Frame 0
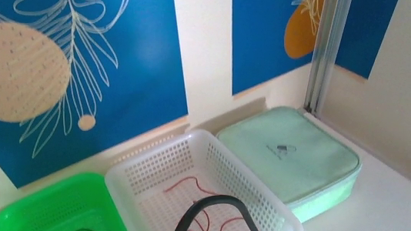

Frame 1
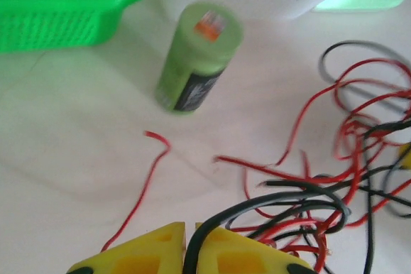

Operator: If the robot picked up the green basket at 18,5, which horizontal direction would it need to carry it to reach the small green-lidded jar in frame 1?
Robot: right
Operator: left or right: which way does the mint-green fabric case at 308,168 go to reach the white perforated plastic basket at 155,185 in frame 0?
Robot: left
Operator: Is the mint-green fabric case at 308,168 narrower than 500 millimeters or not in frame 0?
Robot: Yes
